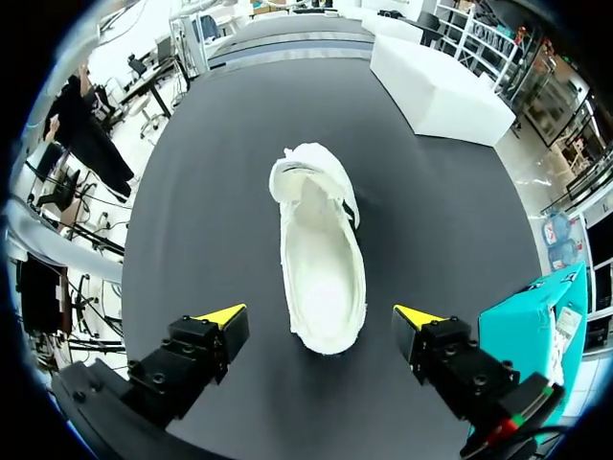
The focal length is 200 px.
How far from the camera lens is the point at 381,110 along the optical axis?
40.4 centimetres

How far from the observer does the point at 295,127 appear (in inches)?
14.73

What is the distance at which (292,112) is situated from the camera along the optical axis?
395 mm

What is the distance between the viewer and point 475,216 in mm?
311

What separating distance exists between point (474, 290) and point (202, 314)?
1.462 ft

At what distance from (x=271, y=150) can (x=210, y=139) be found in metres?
0.170

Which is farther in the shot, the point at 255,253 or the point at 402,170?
the point at 402,170

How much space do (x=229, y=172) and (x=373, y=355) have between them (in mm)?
385

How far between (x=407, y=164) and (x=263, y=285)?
0.331 meters

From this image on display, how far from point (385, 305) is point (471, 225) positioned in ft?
0.760

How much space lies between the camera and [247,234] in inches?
11.59

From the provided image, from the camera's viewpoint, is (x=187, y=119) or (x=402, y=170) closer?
(x=402, y=170)

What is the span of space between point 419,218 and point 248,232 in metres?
0.276

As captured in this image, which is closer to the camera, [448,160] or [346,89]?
[448,160]

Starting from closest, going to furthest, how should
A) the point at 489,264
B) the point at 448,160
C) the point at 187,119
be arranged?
the point at 489,264
the point at 448,160
the point at 187,119

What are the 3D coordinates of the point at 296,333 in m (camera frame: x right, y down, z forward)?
(-0.033, 0.132, 0.248)

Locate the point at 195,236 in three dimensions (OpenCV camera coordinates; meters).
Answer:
(-0.211, 0.001, 0.293)

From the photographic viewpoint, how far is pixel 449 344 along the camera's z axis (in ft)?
0.200

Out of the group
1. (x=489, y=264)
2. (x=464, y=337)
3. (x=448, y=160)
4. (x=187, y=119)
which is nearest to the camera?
(x=464, y=337)

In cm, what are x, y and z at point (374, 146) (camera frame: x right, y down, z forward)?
(10.5, -17.6, 35.9)

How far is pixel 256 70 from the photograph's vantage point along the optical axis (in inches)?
19.72

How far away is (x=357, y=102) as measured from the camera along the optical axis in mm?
414

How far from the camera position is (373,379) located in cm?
22.4
